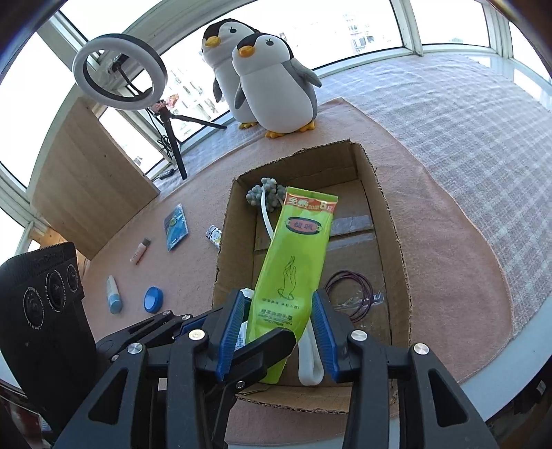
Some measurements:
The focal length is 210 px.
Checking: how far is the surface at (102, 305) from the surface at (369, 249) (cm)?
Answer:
67.9
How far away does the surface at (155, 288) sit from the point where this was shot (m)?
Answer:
0.333
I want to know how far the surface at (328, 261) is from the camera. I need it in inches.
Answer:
9.1
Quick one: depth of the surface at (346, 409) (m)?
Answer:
0.107
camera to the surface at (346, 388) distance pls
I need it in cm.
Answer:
15.6
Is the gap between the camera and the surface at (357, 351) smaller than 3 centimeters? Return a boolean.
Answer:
False
